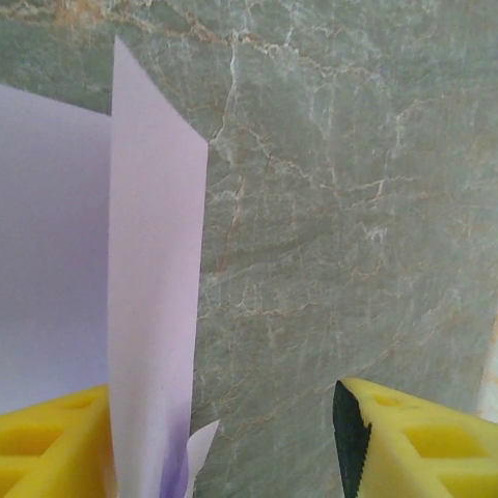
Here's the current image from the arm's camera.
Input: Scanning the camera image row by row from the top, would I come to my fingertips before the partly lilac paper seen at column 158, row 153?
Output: No.
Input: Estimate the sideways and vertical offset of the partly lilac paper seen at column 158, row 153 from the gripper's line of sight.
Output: 2.5 centimeters to the left, 4.1 centimeters up.
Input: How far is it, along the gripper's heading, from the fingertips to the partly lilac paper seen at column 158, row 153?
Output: 7.2 centimeters.
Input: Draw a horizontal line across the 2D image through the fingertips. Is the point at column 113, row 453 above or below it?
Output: Below.
